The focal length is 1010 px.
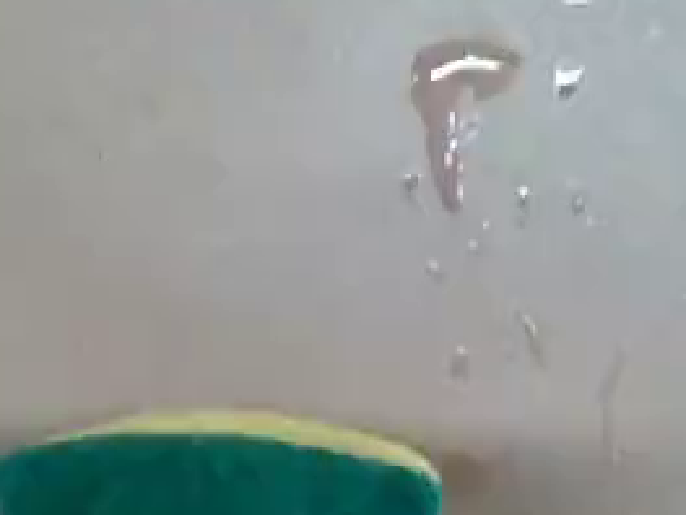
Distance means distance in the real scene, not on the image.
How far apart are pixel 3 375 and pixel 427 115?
84 millimetres

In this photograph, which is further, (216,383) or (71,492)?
(216,383)

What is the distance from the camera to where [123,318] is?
16.9 centimetres

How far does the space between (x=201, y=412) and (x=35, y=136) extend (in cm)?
5.4

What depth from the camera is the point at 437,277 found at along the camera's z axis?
0.167 metres

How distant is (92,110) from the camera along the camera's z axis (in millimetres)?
171

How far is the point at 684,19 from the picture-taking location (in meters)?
0.167

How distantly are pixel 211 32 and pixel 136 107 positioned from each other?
17mm

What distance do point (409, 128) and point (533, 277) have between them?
0.103 feet

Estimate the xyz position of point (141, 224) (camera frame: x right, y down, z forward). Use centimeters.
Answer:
(-3.4, -0.5, 17.0)

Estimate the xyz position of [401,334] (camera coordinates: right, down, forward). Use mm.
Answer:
(9, 13, 167)

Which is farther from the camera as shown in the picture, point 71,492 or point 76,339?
point 76,339

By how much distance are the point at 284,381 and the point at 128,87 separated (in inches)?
2.17

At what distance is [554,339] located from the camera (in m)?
0.166

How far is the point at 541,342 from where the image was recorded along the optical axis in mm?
166

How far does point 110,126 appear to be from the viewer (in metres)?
0.170

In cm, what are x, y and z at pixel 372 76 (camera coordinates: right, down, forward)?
(0.5, -2.8, 16.9)

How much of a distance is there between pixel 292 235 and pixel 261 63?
0.028 m

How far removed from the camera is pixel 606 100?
0.548ft

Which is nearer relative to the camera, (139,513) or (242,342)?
(139,513)

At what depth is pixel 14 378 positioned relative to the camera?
170 millimetres
